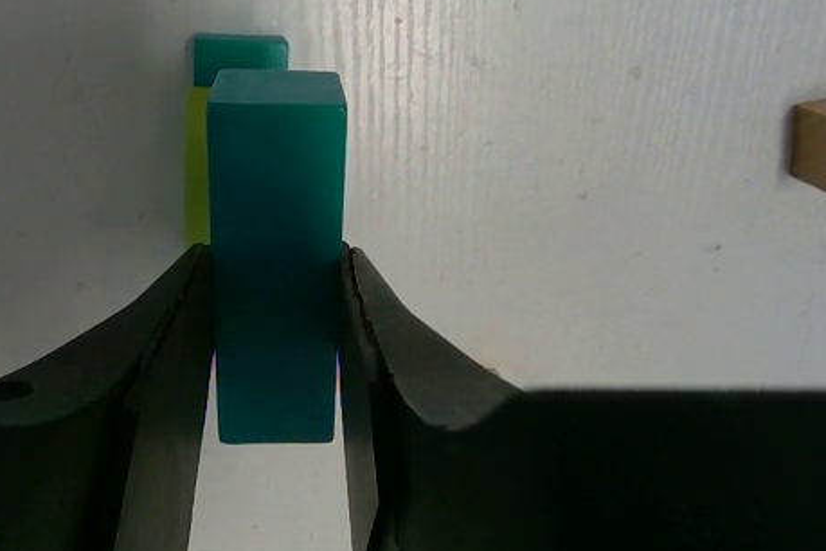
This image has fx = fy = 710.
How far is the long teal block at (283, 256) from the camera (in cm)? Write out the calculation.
Real span ≈ 2.4 cm
Edges: (213, 256), (341, 256)
Span in pixels = 341 - 213 = 128 px
Distance = focal length · real span / span in pixels = 710 · 2.4 / 128 = 13.3 cm
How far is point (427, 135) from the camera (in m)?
0.211
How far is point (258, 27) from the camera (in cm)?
19.6
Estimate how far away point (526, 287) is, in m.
0.231
